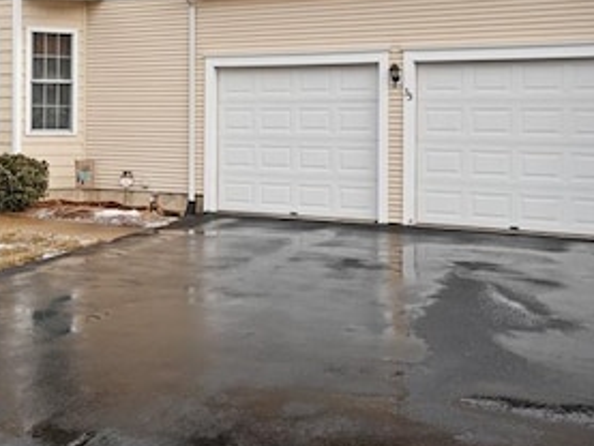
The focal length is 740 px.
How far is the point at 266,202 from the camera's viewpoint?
460 inches

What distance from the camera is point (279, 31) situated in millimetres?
11247

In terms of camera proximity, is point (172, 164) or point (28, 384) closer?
point (28, 384)

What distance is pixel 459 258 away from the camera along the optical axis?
8.72 m

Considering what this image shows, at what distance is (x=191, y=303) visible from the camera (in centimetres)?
656

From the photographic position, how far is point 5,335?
5.50m

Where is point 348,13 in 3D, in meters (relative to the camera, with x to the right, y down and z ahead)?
(0.76, -3.12, 10.89)

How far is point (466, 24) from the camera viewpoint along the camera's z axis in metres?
10.4

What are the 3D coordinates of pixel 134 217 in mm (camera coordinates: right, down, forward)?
(-2505, -90, 11216)

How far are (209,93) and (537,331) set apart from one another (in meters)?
7.14

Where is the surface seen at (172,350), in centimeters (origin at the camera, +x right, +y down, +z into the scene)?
(-88, 88, 526)

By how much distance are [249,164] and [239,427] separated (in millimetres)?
7956

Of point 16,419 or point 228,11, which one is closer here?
point 16,419

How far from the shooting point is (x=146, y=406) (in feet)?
14.0

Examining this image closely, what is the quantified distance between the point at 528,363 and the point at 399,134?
602 cm

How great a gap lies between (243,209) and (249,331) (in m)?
6.12

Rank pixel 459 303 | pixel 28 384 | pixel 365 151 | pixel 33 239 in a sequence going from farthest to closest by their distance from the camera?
pixel 365 151
pixel 33 239
pixel 459 303
pixel 28 384

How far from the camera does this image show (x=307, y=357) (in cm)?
521

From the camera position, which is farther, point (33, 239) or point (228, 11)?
point (228, 11)

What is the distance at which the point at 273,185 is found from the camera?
38.1 feet

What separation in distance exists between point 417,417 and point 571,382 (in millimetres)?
1194

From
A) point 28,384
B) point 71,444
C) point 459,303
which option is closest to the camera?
point 71,444

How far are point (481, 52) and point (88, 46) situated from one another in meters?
6.40
